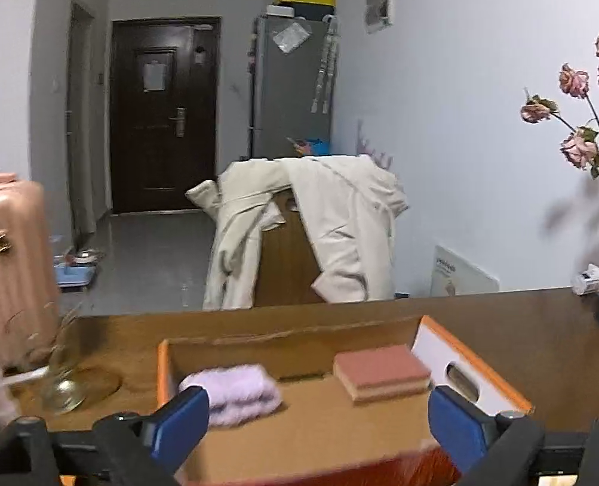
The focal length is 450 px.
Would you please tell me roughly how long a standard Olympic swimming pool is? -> 50 metres.
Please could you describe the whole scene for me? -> An open box holding a fuzzy pale purple item and a reddish block-like item sits on a brown table, with gripper jaws at the bottom of the view. Behind the table, a pale garment is draped over a chair, and a dark door and a tall grey appliance stand further back. Dried-looking pink flowers are at the right, and a pink ribbed suitcase is at the left.
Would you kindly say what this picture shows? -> It shows an open box with a couple of items inside on a brown table, with a room and a dark door behind it.
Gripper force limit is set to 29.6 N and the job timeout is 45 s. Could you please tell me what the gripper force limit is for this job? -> The gripper force limit is 29.6 N.
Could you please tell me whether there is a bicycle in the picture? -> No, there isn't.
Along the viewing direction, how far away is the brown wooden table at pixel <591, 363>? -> 56.0 cm
